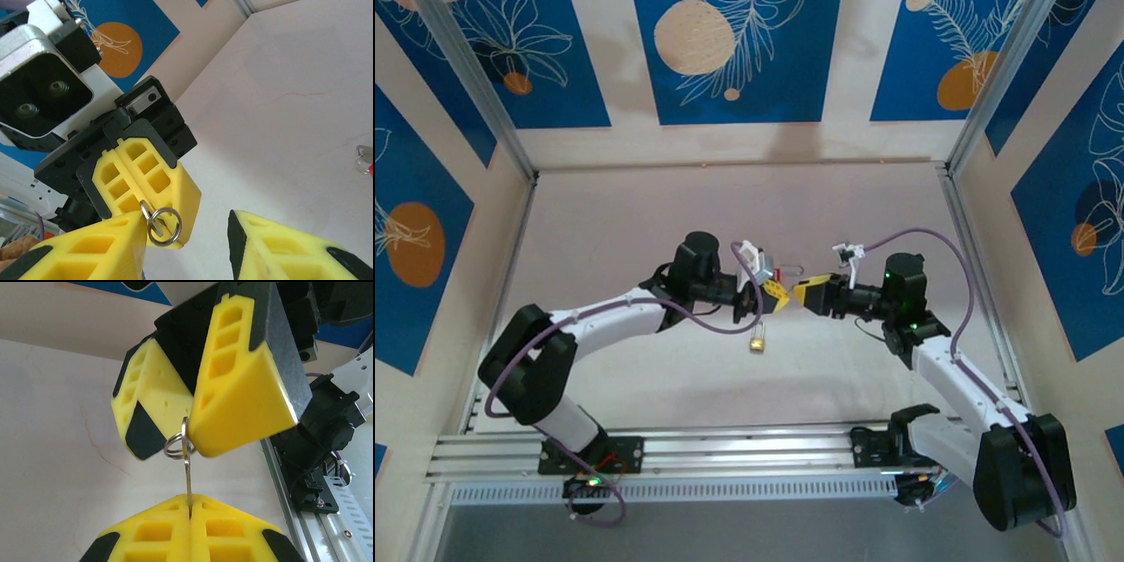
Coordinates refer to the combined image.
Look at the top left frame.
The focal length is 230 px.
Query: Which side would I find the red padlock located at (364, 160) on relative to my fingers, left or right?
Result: right
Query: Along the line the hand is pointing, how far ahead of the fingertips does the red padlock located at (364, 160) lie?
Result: 153 millimeters
